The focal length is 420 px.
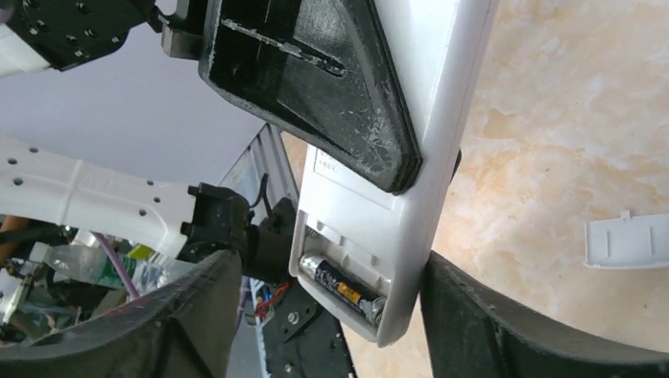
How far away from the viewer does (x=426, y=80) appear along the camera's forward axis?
4.30 inches

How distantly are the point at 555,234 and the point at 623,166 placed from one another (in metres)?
0.063

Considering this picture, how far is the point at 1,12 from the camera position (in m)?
0.212

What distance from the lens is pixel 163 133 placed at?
2.319ft

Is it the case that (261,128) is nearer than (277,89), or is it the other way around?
(277,89)

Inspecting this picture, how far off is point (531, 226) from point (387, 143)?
24.6 centimetres

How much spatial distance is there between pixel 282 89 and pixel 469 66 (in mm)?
62

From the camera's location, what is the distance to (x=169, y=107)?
684 mm

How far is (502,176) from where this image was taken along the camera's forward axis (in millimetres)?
348

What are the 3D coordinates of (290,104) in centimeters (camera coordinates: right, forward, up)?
(-1.5, 13.8, 2.8)

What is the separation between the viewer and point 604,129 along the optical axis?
0.977 feet

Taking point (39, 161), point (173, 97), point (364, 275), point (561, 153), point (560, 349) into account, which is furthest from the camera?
point (173, 97)

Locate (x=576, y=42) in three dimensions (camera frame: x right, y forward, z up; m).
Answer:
(0.200, 0.343, 0.121)

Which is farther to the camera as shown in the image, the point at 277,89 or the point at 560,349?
the point at 277,89

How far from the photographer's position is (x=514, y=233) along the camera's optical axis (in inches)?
12.56

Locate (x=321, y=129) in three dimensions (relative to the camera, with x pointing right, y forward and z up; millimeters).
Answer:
(-4, 128, 18)

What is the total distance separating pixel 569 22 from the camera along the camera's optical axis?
0.355 m

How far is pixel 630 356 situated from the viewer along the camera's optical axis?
0.061 m

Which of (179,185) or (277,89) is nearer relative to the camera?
(277,89)

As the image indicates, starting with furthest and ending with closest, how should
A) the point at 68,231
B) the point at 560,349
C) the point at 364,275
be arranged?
1. the point at 68,231
2. the point at 364,275
3. the point at 560,349

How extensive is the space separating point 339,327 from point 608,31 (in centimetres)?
35.5

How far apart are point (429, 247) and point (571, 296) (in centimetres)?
20.2

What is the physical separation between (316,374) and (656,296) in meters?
0.301
